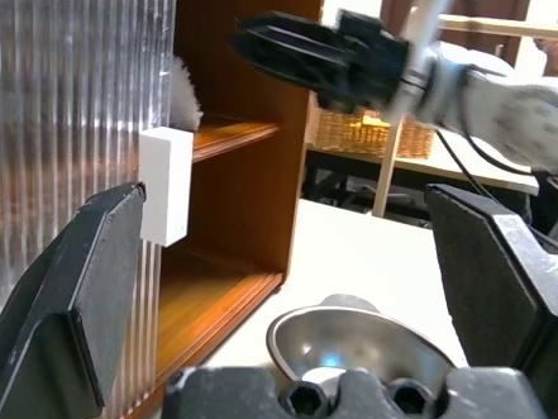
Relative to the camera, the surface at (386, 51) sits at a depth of 13.4in.
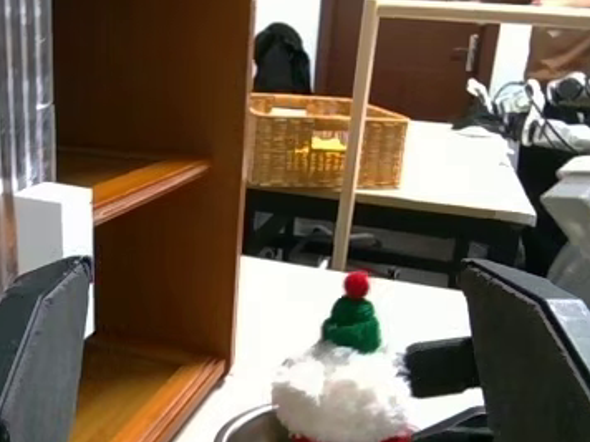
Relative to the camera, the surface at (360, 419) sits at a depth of 13.1in.
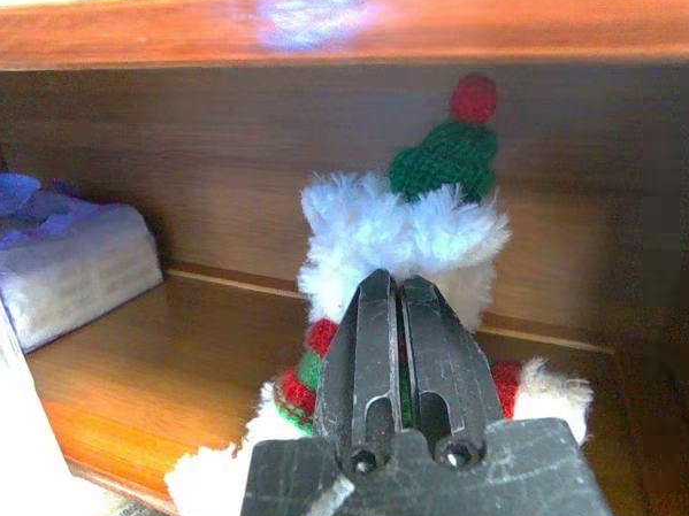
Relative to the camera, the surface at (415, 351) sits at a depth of 3.1in.
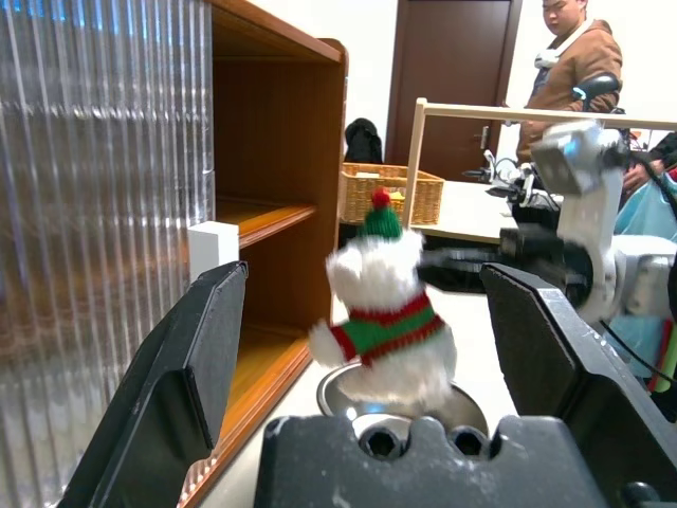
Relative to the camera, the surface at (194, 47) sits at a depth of 9.2in.
